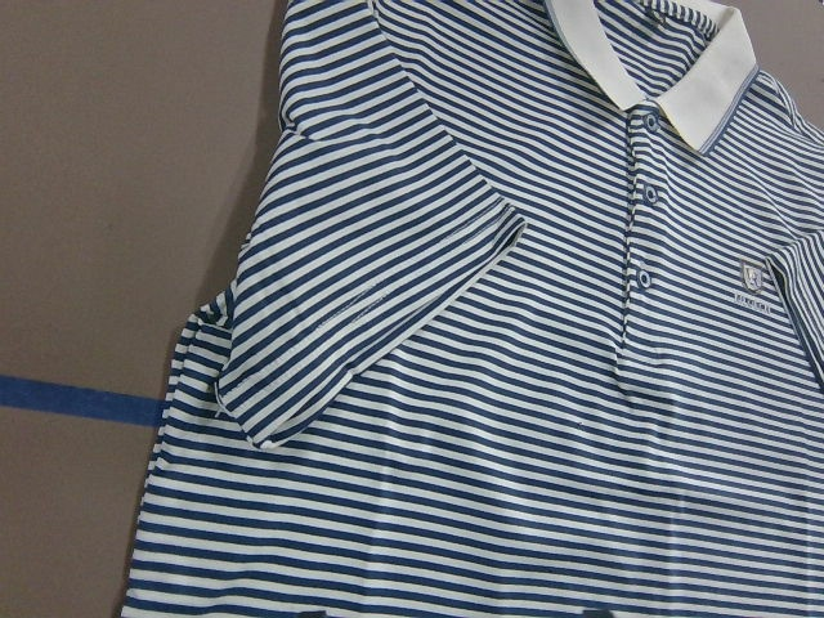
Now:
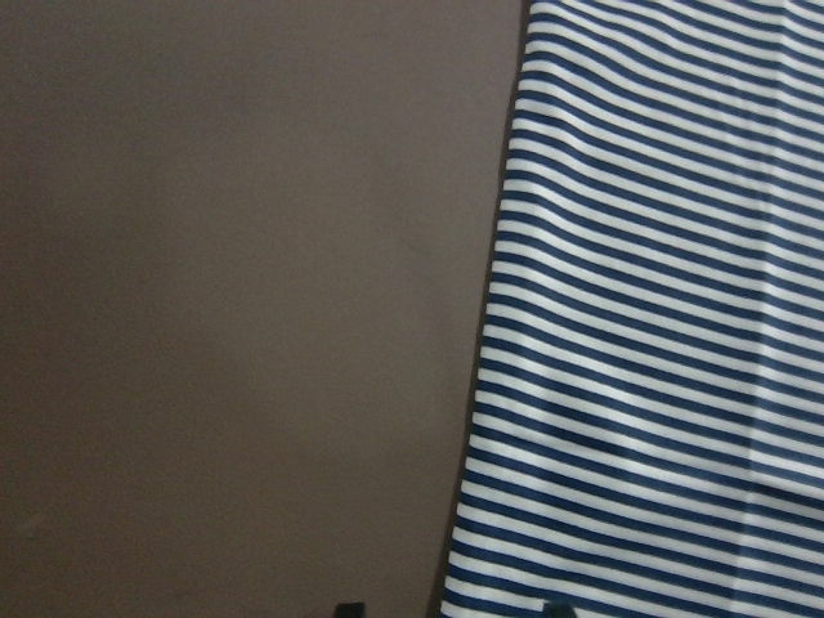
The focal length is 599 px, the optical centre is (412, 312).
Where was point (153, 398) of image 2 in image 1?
out of view
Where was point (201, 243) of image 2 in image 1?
out of view
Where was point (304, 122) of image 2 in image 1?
out of view
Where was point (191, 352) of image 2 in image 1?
out of view
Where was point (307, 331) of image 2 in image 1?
out of view
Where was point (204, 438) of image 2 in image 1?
out of view
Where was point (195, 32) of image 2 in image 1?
out of view
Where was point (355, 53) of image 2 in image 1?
out of view
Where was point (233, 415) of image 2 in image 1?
out of view
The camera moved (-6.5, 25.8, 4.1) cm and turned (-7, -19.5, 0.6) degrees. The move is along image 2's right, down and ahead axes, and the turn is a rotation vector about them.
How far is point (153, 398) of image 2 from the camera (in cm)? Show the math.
In image 1: out of view, so can't triangulate
Estimated depth ≈ 16.7 cm
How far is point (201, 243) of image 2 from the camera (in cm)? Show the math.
In image 1: out of view, so can't triangulate
Estimated depth ≈ 17.2 cm
